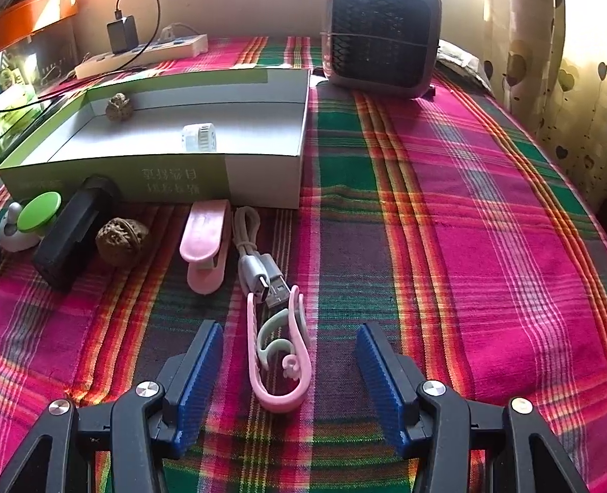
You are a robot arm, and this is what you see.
Prompt: Based on this photo, what's the distance between the surface at (139, 167) and the surface at (85, 208)? No need to be exact. Spell it out.
Response: four centimetres

Prompt: Compare the depth of the surface at (301, 372) and the surface at (139, 167). Which is farther?
Response: the surface at (139, 167)

Prompt: So how far is the surface at (200, 240) from the surface at (96, 317)? No need to be exact. Spell it out.
Response: seven centimetres

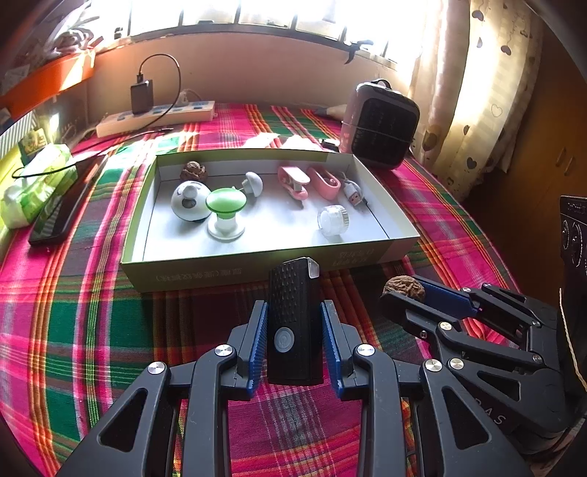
Prompt: Based on this photo, what's the distance between the surface at (108, 224) and the surface at (376, 279)? No need to be exact. Spell it out.
Response: twenty-six centimetres

Prompt: Compare the depth of the surface at (108, 224) and the surface at (319, 189). Which is farther?
Response: the surface at (319, 189)

Prompt: So how far is the surface at (454, 254) from the surface at (183, 99)? No need to be exact. Spell it out.
Response: fifty-three centimetres

